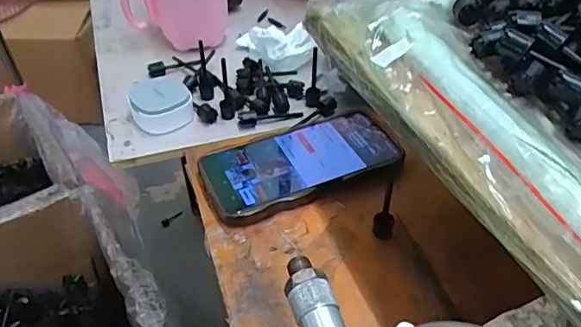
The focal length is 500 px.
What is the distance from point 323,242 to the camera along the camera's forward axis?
37.1 cm

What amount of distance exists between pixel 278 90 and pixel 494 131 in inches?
11.43

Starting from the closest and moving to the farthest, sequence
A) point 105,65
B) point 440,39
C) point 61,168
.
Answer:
point 440,39 → point 105,65 → point 61,168

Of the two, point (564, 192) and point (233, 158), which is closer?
point (564, 192)

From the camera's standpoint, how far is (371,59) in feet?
0.99

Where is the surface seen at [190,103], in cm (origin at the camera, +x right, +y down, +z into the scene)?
(-9.5, -5.7, 47.6)

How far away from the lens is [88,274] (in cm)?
83.0

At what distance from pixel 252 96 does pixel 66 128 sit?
2.326 ft

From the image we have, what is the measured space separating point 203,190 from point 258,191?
4.4 centimetres

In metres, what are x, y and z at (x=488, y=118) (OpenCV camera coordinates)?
(0.096, -0.022, 0.241)

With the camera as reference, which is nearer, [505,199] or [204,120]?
[505,199]

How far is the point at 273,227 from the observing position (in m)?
0.38

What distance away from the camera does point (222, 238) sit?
37.5 centimetres

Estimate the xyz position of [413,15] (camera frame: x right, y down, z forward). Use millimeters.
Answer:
(78, -94, 315)

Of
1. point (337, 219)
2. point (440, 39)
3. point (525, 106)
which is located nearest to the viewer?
point (525, 106)

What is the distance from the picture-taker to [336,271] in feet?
1.16

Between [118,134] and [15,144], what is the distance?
63.3 centimetres

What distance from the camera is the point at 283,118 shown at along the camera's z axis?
1.578 ft

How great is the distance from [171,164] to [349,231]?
1.01 m

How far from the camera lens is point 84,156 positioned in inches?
39.24

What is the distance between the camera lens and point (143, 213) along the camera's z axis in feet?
4.28
